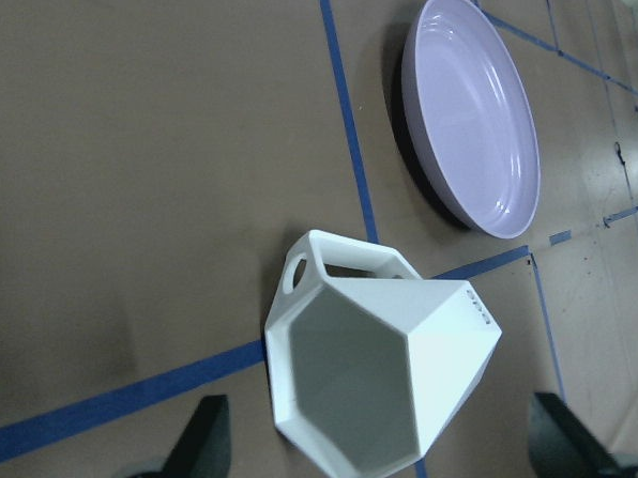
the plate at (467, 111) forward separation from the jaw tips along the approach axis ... 10.8 in
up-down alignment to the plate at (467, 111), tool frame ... up 4.9 in
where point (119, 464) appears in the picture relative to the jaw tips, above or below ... below
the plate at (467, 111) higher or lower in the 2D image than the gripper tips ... higher
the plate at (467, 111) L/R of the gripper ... right
